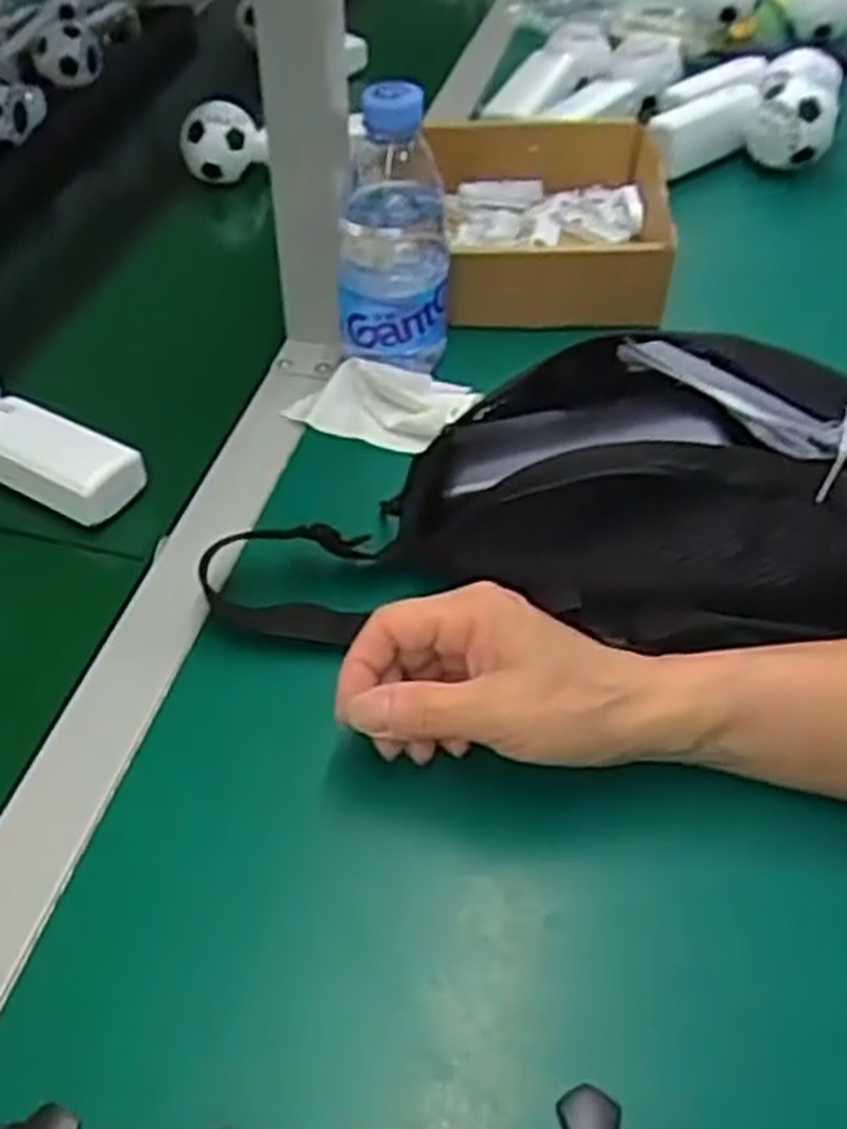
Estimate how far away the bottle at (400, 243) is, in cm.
56.5
